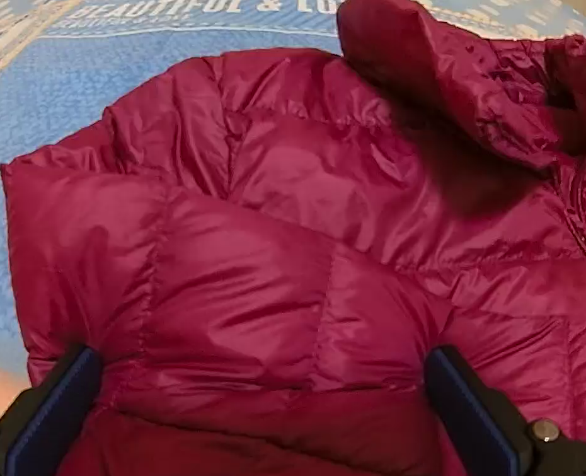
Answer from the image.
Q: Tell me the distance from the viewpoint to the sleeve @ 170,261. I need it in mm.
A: 93 millimeters
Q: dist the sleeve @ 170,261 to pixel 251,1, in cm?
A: 28.3 centimeters
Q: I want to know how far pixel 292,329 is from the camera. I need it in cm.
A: 9.3 centimeters
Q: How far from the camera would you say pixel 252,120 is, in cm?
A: 12.9 centimeters
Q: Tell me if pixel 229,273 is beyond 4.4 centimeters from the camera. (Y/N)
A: Y
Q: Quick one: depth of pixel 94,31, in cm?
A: 24.4 centimeters
